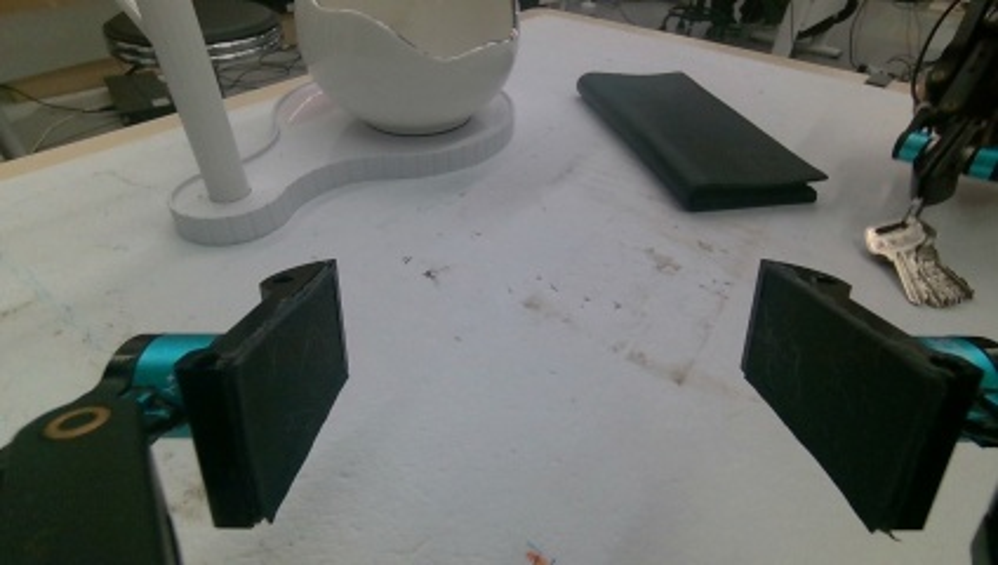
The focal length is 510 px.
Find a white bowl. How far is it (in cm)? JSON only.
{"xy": [406, 57], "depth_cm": 27.1}
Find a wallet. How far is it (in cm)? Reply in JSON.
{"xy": [721, 165], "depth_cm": 30.3}
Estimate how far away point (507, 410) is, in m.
0.186
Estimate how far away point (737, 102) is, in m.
0.440
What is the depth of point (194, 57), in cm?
22.2
